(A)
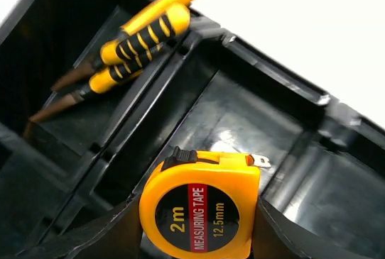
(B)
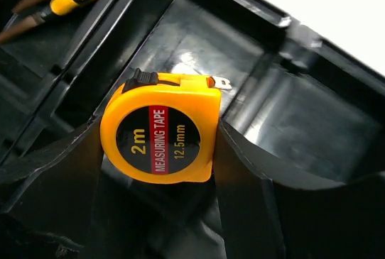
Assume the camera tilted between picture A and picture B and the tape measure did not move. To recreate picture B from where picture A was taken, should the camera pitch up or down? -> down
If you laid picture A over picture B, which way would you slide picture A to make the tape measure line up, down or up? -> up
